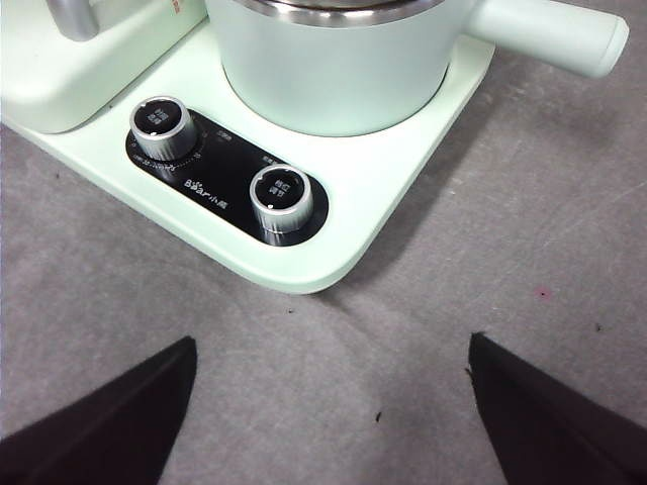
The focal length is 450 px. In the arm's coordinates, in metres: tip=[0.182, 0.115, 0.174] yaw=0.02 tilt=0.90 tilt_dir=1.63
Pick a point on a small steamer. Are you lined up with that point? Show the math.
Small steamer: pixel (334, 71)
Going straight down, the gripper lands at: (344, 433)
Gap right in the image ~ -0.002 m
Gap up in the image ~ 0.158 m
Image right, in the arm's axes = (cos(yaw), sin(yaw)) = (cos(0.02), sin(0.02)) = (1.000, 0.020)
Image up, in the arm's axes = (-sin(yaw), cos(yaw)) = (-0.020, 1.000)
Move = gap right * image right + gap up * image up = -0.002 * (1.000, 0.020) + 0.158 * (-0.020, 1.000) = (-0.005, 0.158) m
Goal = tip + move = (0.182, 0.115) + (-0.005, 0.158) = (0.177, 0.273) m
Distance to move = sqrt((-0.005)**2 + 0.158**2) = 0.158 m
Lined up (within 0.02 m)? 0.158 >= 0.02, so no
